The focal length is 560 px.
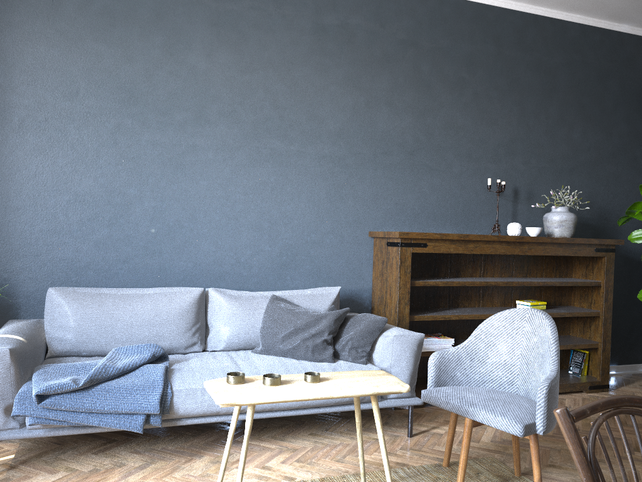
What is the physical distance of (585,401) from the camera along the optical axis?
3.98 meters

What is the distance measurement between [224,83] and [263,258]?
3.85 ft

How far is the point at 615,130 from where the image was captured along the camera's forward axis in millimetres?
4755

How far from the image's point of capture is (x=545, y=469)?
9.10 ft

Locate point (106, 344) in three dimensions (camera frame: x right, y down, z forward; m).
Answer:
(-1.17, 0.52, 3.05)

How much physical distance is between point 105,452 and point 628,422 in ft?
10.3

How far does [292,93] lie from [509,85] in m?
1.79

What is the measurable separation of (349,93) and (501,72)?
1.32m

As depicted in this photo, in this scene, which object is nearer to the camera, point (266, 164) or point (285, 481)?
point (285, 481)

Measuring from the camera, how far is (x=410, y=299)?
13.4 ft

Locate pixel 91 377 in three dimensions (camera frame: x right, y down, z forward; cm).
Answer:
(-104, 58, 254)

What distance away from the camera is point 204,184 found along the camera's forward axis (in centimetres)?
360

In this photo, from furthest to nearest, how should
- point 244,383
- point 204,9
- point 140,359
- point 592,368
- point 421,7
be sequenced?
point 592,368 > point 421,7 > point 204,9 > point 140,359 > point 244,383

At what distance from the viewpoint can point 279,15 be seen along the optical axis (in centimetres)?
373

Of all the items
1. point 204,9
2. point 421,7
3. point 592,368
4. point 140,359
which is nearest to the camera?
point 140,359

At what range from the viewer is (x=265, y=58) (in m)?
3.70

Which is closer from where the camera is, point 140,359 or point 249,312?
point 140,359

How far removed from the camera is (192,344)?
326 centimetres

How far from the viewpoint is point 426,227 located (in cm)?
416

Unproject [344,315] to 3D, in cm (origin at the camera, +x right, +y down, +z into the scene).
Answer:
(14, 39, 326)

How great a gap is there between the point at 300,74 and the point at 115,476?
2.68 metres

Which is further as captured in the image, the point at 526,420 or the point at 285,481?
the point at 285,481

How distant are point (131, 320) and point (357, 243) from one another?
164 centimetres
